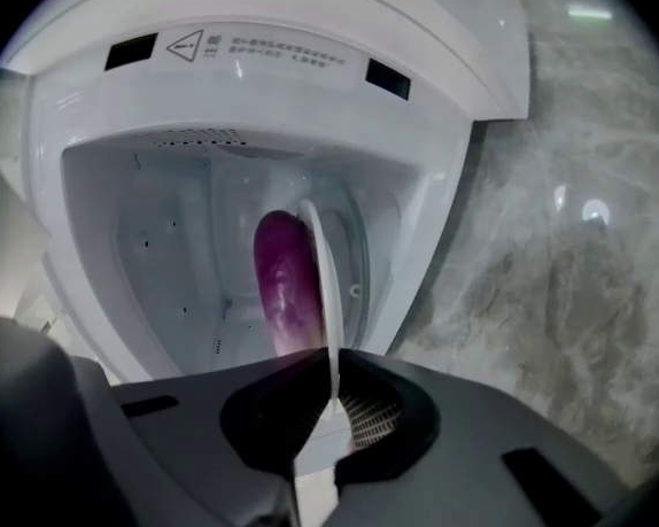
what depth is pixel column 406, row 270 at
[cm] 10.7
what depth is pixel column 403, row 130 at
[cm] 6.4
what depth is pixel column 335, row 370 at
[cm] 9.6
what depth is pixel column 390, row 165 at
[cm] 8.2
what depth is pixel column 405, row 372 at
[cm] 6.9
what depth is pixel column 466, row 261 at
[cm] 10.0
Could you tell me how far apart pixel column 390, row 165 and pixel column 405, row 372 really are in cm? 10.5
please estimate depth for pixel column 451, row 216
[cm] 10.9
